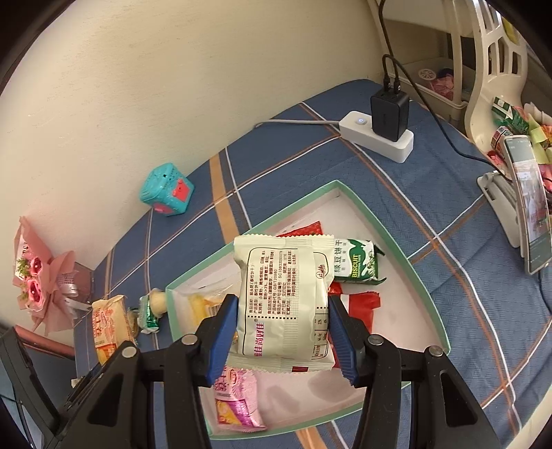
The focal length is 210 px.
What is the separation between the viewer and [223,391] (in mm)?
179

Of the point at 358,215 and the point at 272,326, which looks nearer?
the point at 272,326

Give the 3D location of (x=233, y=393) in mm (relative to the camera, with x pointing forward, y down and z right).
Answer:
(177, 156, -48)

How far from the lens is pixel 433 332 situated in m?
0.154

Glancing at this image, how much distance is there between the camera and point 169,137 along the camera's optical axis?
360mm

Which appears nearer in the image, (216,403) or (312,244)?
(312,244)

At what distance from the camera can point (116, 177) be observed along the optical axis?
364 mm

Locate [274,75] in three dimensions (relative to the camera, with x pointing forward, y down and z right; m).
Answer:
(0.332, -0.343, -0.011)

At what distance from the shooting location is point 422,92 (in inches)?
11.25

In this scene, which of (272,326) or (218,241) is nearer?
(272,326)

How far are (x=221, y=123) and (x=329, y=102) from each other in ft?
0.757

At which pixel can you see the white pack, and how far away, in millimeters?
(283,297), 114 millimeters

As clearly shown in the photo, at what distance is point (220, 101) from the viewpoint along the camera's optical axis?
0.344 meters

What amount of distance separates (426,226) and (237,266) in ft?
0.812

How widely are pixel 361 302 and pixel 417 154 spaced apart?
23.2cm

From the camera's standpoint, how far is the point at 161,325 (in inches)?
11.78

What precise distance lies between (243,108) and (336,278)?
383 millimetres

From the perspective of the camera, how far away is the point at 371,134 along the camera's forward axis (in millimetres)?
253
